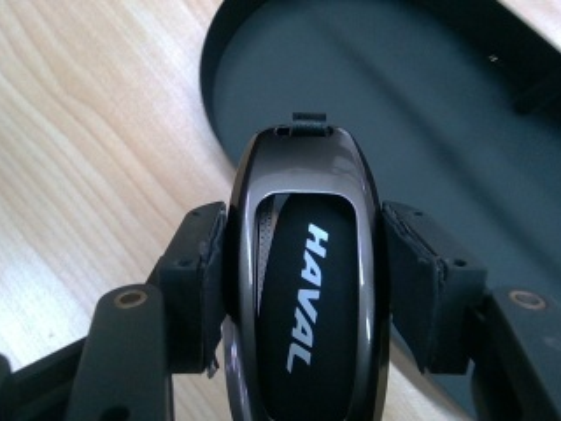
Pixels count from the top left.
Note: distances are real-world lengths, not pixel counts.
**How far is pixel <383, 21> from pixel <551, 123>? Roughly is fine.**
11 cm

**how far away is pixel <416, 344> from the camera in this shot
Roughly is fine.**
8 cm

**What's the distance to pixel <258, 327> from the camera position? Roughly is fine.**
9 cm

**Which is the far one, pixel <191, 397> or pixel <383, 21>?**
Pixel <383, 21>

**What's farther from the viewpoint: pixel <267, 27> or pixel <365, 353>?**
Pixel <267, 27>

